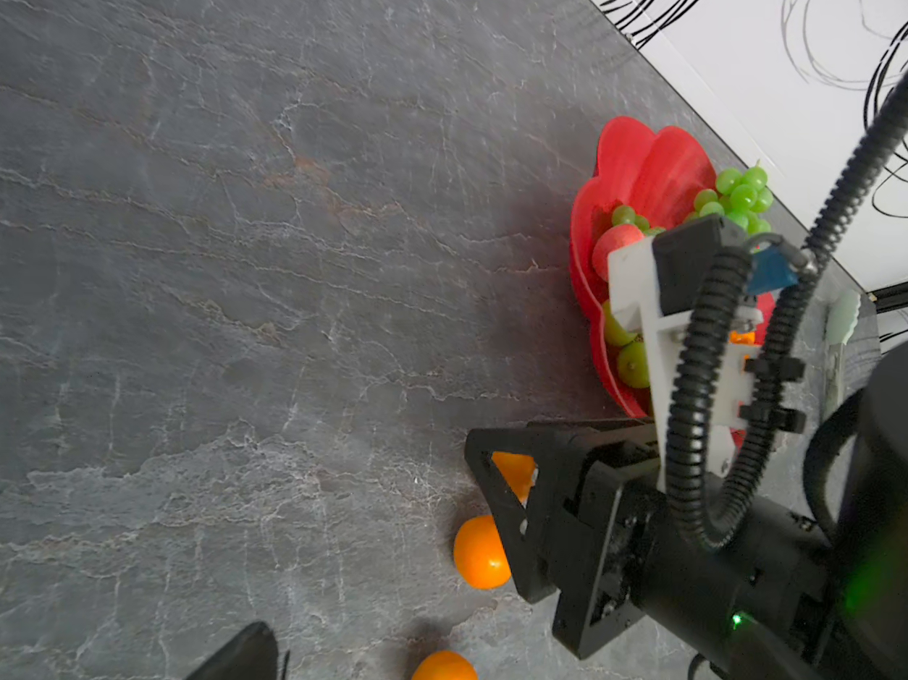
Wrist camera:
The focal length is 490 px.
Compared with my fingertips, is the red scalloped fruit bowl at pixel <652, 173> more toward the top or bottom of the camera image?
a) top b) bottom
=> a
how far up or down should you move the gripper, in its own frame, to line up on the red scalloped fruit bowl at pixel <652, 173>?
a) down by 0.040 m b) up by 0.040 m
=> b
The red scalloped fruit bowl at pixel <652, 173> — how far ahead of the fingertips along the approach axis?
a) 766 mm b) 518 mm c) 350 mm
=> c
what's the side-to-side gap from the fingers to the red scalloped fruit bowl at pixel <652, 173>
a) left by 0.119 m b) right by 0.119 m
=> b
